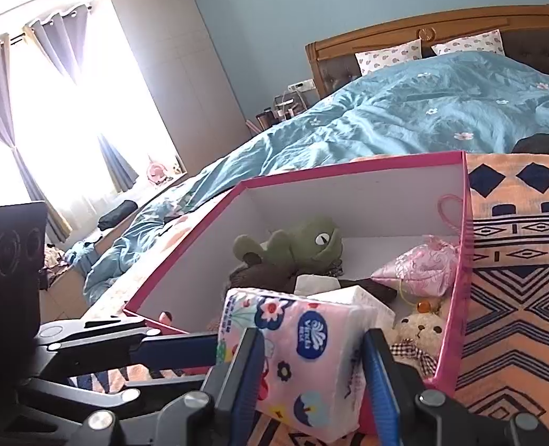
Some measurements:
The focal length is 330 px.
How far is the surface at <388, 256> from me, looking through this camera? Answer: 0.35 m.
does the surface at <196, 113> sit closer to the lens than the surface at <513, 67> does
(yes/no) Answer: No.
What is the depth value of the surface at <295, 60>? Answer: 2.37 m.
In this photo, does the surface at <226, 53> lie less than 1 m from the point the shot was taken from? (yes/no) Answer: No.
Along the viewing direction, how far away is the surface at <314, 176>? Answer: 0.38 m.
